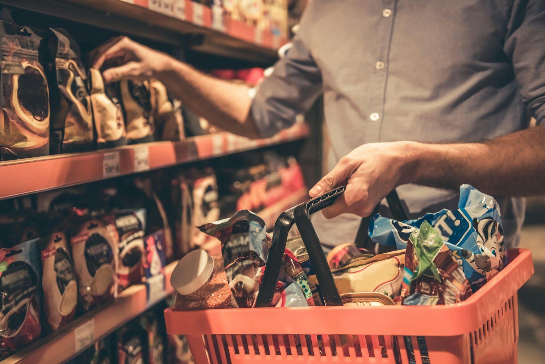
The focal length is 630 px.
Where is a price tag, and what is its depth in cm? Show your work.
Pixel: (84, 335)
Endpoints: (77, 352), (92, 319)
Span in pixels = √((92 - 77)² + (352 - 319)²) = 36 px
Actual span ≈ 5.0 cm
Depth = focal length · actual span / span in pixels = 630 · 5.0 / 36 = 87.5 cm
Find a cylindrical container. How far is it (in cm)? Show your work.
Pixel: (201, 282)
Endpoints: (182, 257), (220, 307)
Span in pixels = √((220 - 182)² + (307 - 257)²) = 63 px
Actual span ≈ 7.0 cm
Depth = focal length · actual span / span in pixels = 630 · 7.0 / 63 = 70.0 cm
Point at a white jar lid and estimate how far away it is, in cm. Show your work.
Pixel: (192, 272)
Endpoints: (176, 290), (207, 254)
Span in pixels = √((207 - 176)² + (290 - 254)²) = 48 px
Actual span ≈ 5.3 cm
Depth = focal length · actual span / span in pixels = 630 · 5.3 / 48 = 69.6 cm
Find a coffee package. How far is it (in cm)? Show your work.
Pixel: (68, 96)
Endpoints: (61, 29), (73, 151)
Span in pixels = √((73 - 61)² + (151 - 29)²) = 123 px
Actual span ≈ 16.8 cm
Depth = focal length · actual span / span in pixels = 630 · 16.8 / 123 = 86.0 cm
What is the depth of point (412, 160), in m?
0.76
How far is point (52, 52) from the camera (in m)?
0.85
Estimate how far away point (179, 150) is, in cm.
111.4
